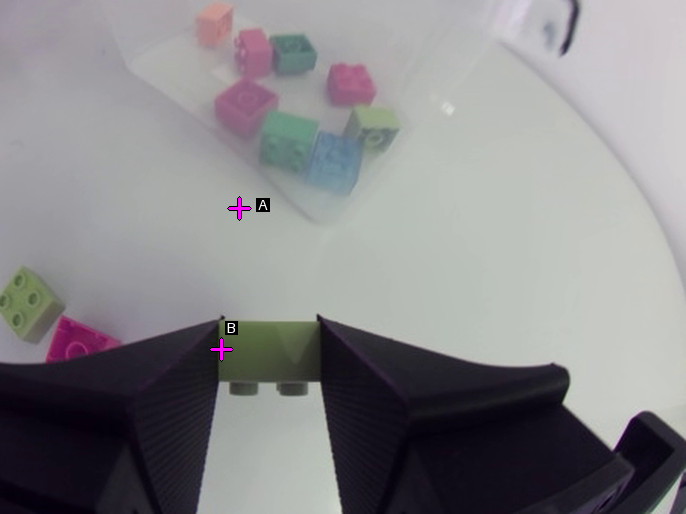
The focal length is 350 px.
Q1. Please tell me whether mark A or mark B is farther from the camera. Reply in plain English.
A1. Between mark A and mark B, the more distant from the lens is mark A.

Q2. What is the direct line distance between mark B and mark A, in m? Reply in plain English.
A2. distance from mark B to mark A is roughly 0.129 m

